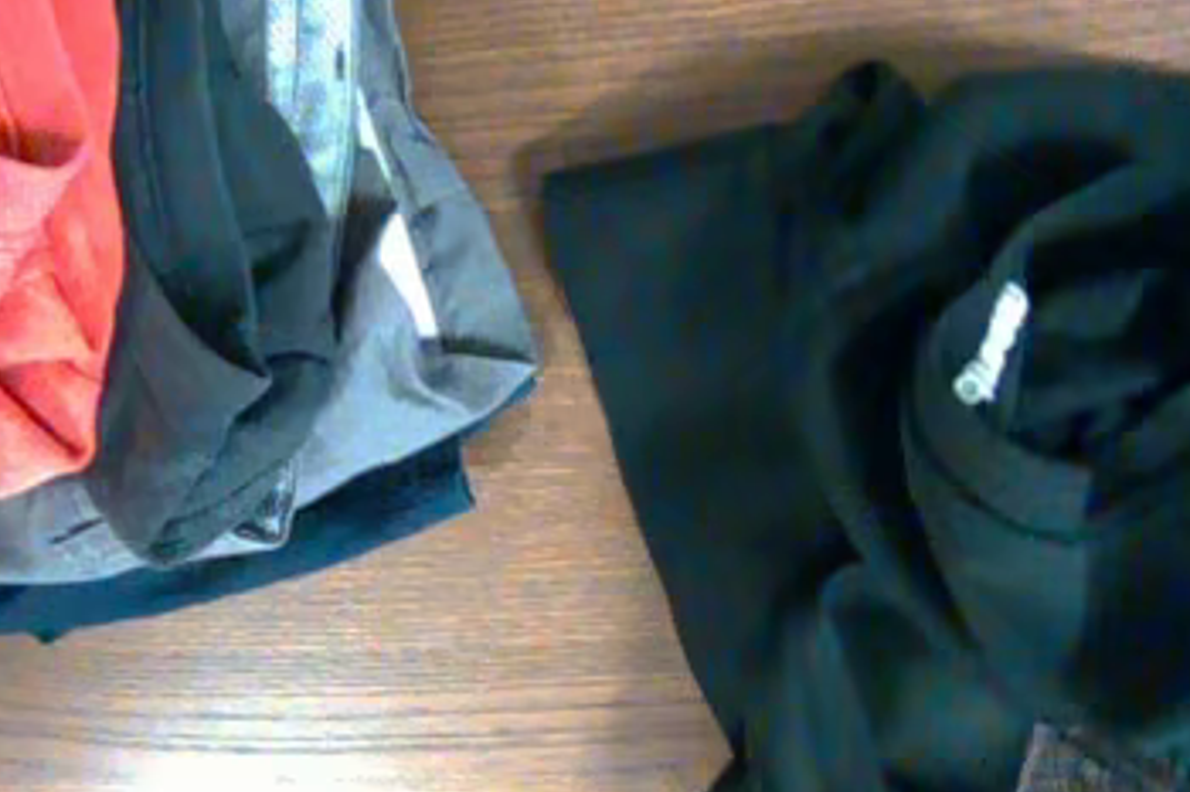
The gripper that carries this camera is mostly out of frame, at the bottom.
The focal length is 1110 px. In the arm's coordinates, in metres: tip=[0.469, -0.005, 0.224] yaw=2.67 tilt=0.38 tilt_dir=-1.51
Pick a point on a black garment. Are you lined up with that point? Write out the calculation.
Black garment: at (1082, 351)
Where the gripper would land: (647, 416)
Error right in the picture ≈ 0.110 m
Error up in the picture ≈ 0.022 m
Picture right, in the arm's axes = (cos(yaw), sin(yaw)) = (cos(2.67), sin(2.67)) = (-0.891, 0.454)
Picture up, in the arm's axes = (-sin(yaw), cos(yaw)) = (-0.454, -0.891)
Move = error right * picture right + error up * picture up = 0.110 * (-0.891, 0.454) + 0.022 * (-0.454, -0.891) = (-0.108, 0.030) m
Target = tip + move = (0.469, -0.005) + (-0.108, 0.030) = (0.361, 0.025) m
Distance to move = sqrt((-0.108)^2 + 0.030^2) = 0.112 m
Lined up (within 0.02 m)? 0.112 >= 0.02, so no
